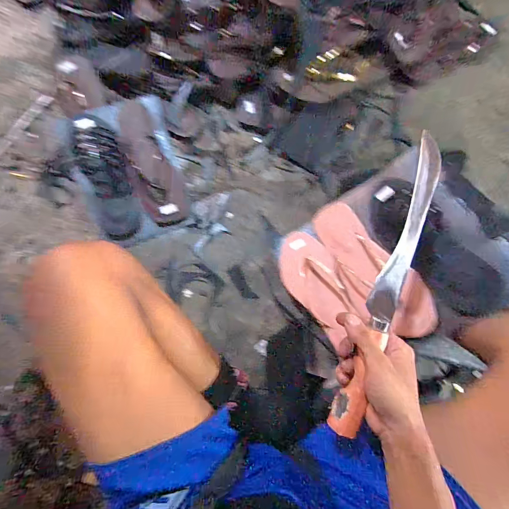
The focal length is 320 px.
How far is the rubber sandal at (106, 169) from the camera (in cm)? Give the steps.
Endpoints: (83, 113), (125, 240)
True span ≈ 23.3 cm
Apparent span = √((125 − 83)² + (240 − 113)²) = 134 px
Distance = focal length × true span ÷ apparent span = 320 × 23.3 ÷ 134 = 55.6 cm
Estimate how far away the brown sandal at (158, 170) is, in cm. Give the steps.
Endpoints: (120, 107), (178, 222)
True span ≈ 24.0 cm
Apparent span = √((178 − 120)² + (222 − 107)²) = 129 px
Distance = focal length × true span ÷ apparent span = 320 × 24.0 ÷ 129 = 59.5 cm
